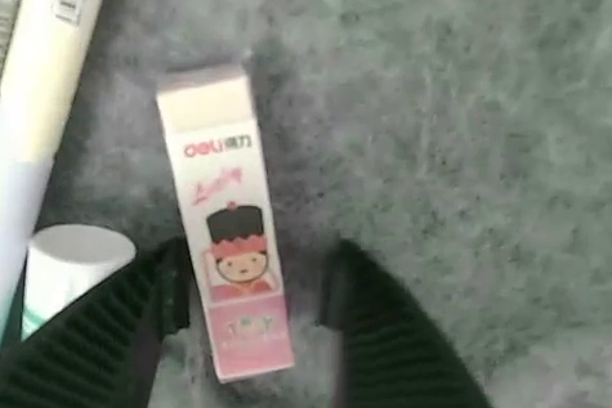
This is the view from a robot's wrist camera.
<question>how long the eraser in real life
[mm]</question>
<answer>~62 mm.</answer>
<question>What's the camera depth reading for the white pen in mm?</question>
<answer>~97 mm.</answer>
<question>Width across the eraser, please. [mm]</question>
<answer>~17 mm.</answer>
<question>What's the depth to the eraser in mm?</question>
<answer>~106 mm.</answer>
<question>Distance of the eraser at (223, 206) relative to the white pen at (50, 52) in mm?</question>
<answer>~40 mm.</answer>
